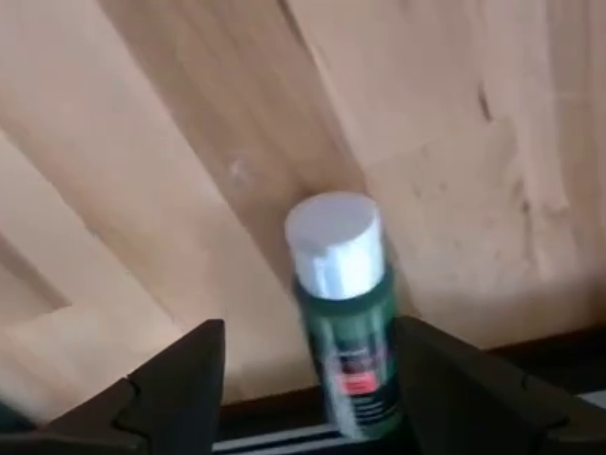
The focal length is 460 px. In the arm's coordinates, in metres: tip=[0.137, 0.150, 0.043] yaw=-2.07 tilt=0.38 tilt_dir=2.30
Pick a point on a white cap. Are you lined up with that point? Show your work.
White cap: at (332, 227)
Spot straight below the gripper: (325, 249)
Error right in the picture ≈ 0.002 m
Error up in the picture ≈ 0.003 m
Picture right, in the arm's axes = (cos(yaw), sin(yaw)) = (cos(-2.07), sin(-2.07)) = (-0.479, -0.878)
Picture up, in the arm's axes = (-sin(yaw), cos(yaw)) = (0.878, -0.479)
Move = error right · picture right + error up · picture up = 0.002 · (-0.479, -0.878) + 0.003 · (0.878, -0.479) = (0.002, -0.003) m
Target = tip + move = (0.137, 0.150) + (0.002, -0.003) = (0.139, 0.147) m
Distance to move = √(0.002² + (-0.003)²) = 0.004 m
Lined up (within 0.02 m)? 0.004 < 0.02, so yes
